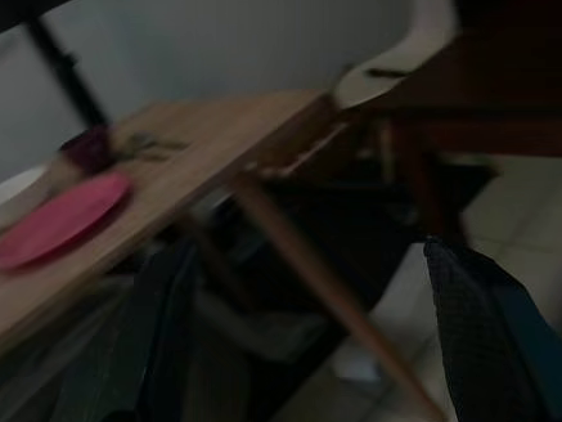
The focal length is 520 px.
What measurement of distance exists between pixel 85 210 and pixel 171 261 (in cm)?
70.3

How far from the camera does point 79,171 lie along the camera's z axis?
0.903 m

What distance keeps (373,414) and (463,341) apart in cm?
102.1

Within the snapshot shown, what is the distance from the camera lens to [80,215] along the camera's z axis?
2.443 feet

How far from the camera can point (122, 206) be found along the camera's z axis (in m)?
0.674

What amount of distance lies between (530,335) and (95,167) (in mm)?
849

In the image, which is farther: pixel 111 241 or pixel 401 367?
pixel 401 367

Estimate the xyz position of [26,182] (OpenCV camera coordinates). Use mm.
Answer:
(-444, -51, 885)

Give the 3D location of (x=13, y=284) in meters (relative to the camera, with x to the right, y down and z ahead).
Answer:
(-0.320, 0.088, 0.612)

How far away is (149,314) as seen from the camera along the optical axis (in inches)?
3.20

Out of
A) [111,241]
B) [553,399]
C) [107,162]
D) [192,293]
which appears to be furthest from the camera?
[107,162]

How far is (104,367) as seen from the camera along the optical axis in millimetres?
73

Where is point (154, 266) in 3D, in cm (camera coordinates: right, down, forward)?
(-2.3, 1.0, 9.3)

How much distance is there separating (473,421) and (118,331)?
0.058 m

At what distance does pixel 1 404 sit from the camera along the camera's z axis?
0.815 metres

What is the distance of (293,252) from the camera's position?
33.46 inches

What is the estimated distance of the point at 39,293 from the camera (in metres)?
0.553

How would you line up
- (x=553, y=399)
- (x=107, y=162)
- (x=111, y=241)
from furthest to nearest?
1. (x=107, y=162)
2. (x=111, y=241)
3. (x=553, y=399)

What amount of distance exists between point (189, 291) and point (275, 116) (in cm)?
63.8

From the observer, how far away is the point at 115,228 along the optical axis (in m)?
0.620

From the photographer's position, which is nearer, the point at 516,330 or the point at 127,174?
the point at 516,330

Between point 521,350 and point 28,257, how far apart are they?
0.685m
